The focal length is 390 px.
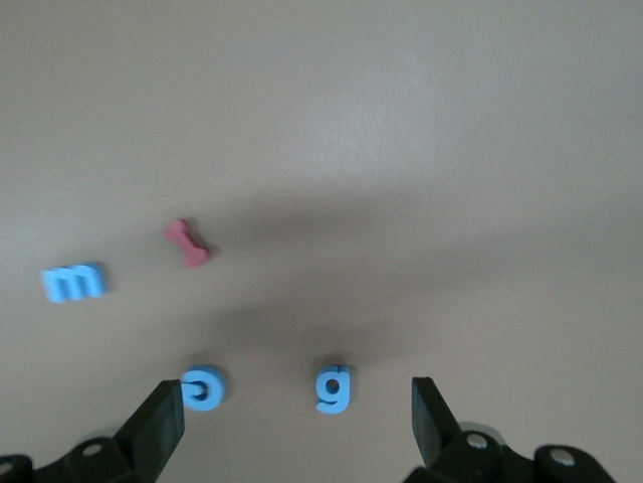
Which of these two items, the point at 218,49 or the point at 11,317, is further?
the point at 11,317

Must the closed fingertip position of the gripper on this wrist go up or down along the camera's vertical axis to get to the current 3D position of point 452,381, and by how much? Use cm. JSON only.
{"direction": "down", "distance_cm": 4.4}

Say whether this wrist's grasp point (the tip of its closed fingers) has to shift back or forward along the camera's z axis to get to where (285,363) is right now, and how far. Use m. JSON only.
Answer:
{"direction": "forward", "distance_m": 0.129}

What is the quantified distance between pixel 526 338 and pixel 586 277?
59mm

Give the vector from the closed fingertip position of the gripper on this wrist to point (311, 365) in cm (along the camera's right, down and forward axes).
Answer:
(0.2, 3.2, 12.8)

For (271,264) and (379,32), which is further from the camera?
(271,264)

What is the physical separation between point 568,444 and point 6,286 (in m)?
0.44

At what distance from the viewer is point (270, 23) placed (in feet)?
0.81

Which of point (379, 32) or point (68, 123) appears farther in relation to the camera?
point (68, 123)

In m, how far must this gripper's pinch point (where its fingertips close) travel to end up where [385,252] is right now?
0.13

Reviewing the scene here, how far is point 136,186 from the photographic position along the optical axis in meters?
0.27

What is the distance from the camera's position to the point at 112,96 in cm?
26.2

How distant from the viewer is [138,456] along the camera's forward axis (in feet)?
0.37

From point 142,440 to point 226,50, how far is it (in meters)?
0.23

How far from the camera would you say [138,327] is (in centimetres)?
29.2

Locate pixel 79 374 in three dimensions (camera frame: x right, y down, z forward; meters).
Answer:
(-0.191, 0.103, 0.301)

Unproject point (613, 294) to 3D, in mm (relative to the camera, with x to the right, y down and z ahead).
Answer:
(202, 36, 269)

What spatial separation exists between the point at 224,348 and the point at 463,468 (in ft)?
0.75

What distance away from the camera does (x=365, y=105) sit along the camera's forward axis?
254 millimetres

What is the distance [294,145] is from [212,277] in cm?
11.1

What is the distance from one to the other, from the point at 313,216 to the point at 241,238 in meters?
0.05

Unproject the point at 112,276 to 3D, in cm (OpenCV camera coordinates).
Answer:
(-15.7, 2.4, 28.5)

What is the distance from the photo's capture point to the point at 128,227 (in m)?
0.28

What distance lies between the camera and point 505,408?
0.29 metres

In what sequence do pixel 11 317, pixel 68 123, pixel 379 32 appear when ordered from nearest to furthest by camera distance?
pixel 379 32, pixel 68 123, pixel 11 317

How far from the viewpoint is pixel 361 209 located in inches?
10.59

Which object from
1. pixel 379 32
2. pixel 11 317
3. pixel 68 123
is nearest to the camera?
pixel 379 32
